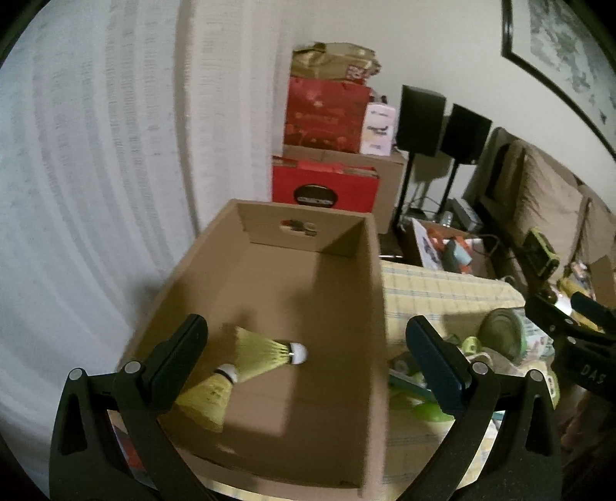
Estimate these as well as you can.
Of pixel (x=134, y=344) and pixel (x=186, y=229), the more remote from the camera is pixel (x=186, y=229).
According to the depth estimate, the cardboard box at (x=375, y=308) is 22.2 centimetres from the camera.
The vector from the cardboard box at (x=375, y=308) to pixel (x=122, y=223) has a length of 35.8 centimetres.
